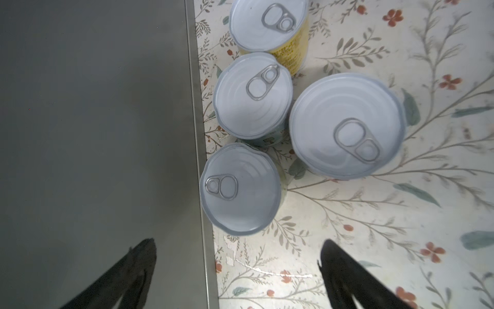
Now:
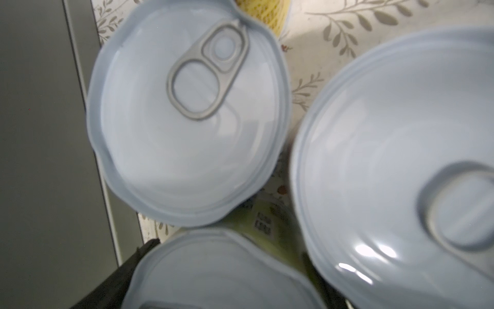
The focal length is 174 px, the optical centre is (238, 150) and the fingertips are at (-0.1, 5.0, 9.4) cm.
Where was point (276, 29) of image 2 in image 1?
[296, 65]
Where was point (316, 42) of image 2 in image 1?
[319, 72]
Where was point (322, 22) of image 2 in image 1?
[323, 62]
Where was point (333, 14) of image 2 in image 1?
[329, 59]
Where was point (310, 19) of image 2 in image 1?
[317, 60]
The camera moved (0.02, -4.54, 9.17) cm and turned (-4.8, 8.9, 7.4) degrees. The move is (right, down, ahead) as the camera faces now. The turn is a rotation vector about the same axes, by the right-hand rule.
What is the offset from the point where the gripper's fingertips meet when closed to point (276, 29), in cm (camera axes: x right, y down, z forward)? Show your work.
In image 1: (296, 65)
Lens distortion: small, but non-square pixels can throw off triangulation
Depth by eye ≈ 9.8 cm
Right of the camera ≈ 2.2 cm
Down from the camera ≈ -6.4 cm
Offset = (right, down, depth) - fingertips = (2.2, -6.4, 9.8) - (-0.1, 5.0, 9.4) = (2.3, -11.4, 0.4) cm
Between the fingers? no
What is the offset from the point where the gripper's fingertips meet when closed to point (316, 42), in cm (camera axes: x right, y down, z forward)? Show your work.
In image 1: (319, 72)
Lens distortion: small
Corrected for the turn = (319, 72) rotated by (4.8, -8.9, -7.4) degrees = (280, 50)
Parallax in x = 280 - 316 = -36 px
Pixels from centre = 280 - 238 = 42 px
Depth = (focal length * move right - pixels from centre * move ahead) / parallax = (174 * 0.02 - 42 * 9.17) / (-36) = (3.48 - 385.14) / (-36) = -381.66 / (-36) = 10.6 cm
Right of the camera ≈ 4.8 cm
Down from the camera ≈ -6.2 cm
Offset = (right, down, depth) - fingertips = (4.8, -6.2, 10.6) - (-0.1, 5.0, 9.4) = (4.9, -11.2, 1.2) cm
Between the fingers? no
